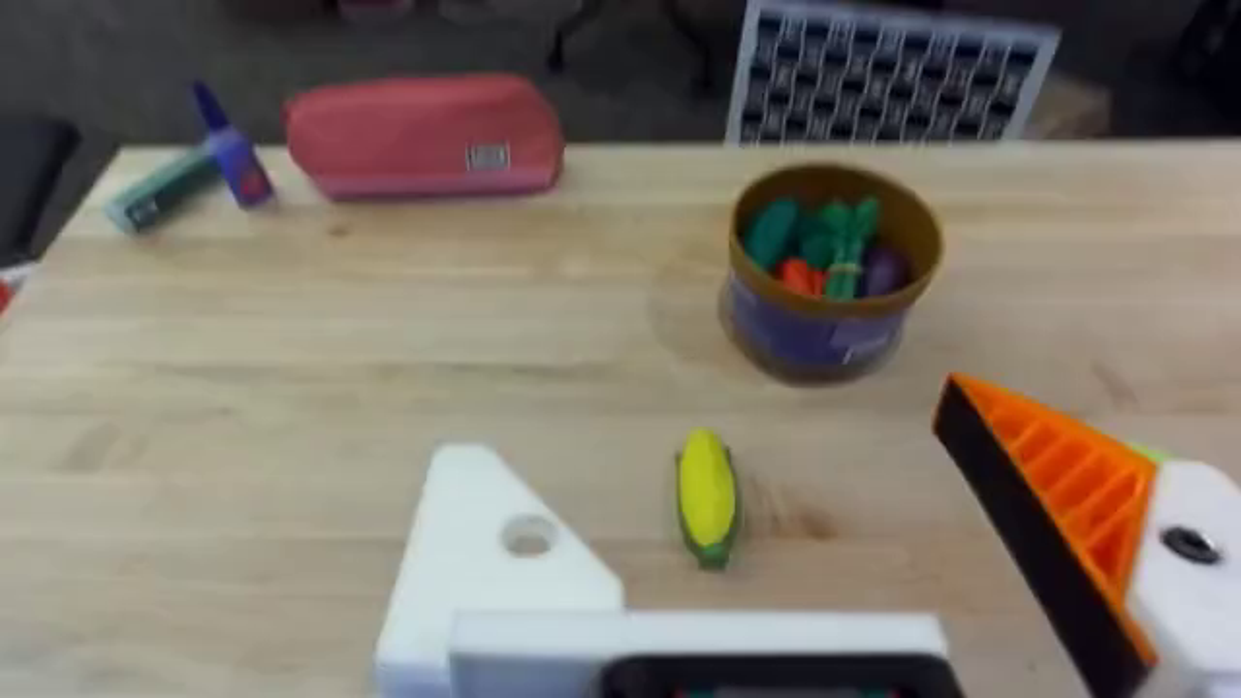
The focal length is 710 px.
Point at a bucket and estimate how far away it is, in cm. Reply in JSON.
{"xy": [811, 338], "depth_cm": 45.6}
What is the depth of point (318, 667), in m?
0.395
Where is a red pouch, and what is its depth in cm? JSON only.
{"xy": [408, 136], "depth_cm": 60.4}
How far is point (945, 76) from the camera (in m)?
1.511
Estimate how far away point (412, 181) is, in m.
0.631
